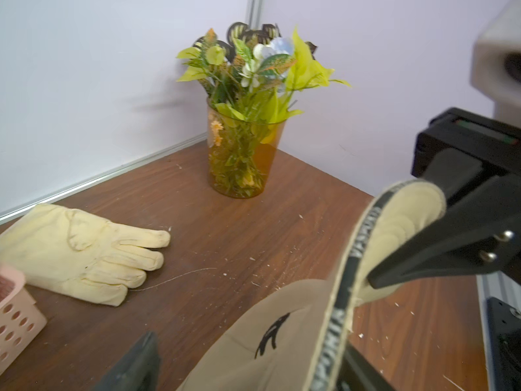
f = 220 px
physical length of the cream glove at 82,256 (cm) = 23
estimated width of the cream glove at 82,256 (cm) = 13
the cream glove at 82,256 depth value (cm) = 33
